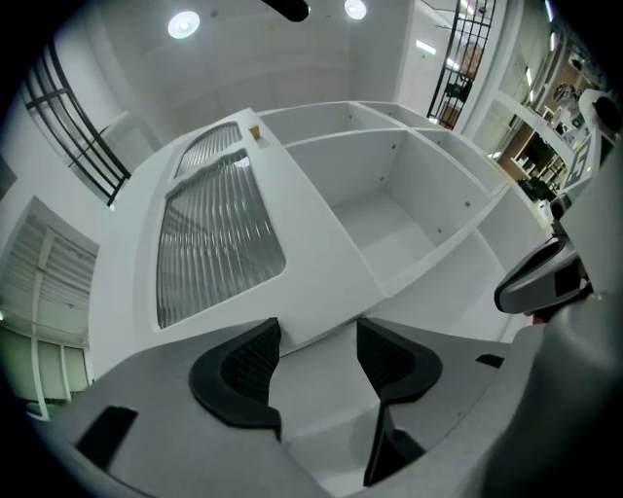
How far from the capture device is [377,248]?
16.48 inches

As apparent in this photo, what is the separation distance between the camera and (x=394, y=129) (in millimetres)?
318

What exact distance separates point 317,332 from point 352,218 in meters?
0.421

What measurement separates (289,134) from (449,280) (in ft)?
2.503

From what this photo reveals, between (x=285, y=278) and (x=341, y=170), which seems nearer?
(x=285, y=278)

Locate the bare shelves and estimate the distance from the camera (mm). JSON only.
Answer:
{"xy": [380, 216], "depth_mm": 467}

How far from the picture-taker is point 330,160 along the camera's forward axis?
0.332m

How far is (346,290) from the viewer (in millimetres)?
101

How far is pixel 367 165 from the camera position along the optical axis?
15.68 inches

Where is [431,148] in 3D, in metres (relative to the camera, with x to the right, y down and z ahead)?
(0.315, -0.269, 0.287)

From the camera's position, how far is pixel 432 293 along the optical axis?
34.6 cm

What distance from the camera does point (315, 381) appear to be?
10.50 inches

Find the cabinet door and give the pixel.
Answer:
(217, 233)

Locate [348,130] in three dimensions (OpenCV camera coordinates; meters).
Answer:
(0.151, -0.520, 0.540)

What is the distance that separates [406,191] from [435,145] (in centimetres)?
17.7

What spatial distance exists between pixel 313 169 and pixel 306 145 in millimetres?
69

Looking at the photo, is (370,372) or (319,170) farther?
(319,170)

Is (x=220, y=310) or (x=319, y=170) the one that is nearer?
(x=220, y=310)

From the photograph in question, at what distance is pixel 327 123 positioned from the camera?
50.2cm
